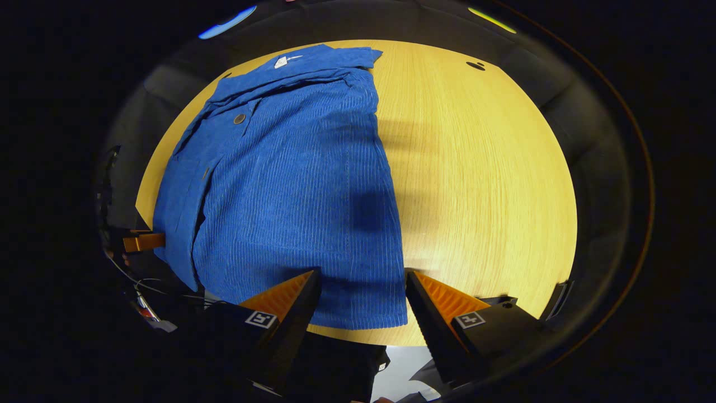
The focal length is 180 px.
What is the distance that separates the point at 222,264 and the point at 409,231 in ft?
0.61

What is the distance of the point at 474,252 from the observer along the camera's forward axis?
0.431ft

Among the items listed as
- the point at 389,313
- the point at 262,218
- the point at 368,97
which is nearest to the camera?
the point at 389,313

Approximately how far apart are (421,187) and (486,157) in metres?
0.10

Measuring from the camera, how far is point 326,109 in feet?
0.58

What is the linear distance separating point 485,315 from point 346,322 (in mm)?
112

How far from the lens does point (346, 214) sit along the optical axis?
0.480 ft

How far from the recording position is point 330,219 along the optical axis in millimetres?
145

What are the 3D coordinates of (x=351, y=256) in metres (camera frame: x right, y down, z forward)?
(-0.006, 0.045, 0.136)

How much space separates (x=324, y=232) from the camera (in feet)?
0.47

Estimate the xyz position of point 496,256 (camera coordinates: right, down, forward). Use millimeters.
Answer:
(131, 55, 127)

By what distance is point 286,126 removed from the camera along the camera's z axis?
0.18 m

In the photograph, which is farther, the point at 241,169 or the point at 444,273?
the point at 241,169

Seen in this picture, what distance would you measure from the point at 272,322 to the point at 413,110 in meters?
0.26

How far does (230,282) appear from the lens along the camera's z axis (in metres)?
0.13

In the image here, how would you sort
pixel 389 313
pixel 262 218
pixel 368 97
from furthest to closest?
pixel 368 97
pixel 262 218
pixel 389 313

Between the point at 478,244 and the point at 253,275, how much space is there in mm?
208

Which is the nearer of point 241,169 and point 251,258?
point 251,258

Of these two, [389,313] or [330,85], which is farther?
[330,85]

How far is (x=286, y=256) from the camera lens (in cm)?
13.7

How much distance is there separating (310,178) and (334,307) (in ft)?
0.43

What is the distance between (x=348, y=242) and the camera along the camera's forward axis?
139 mm

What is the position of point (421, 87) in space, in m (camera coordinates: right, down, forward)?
(0.096, -0.207, 0.205)
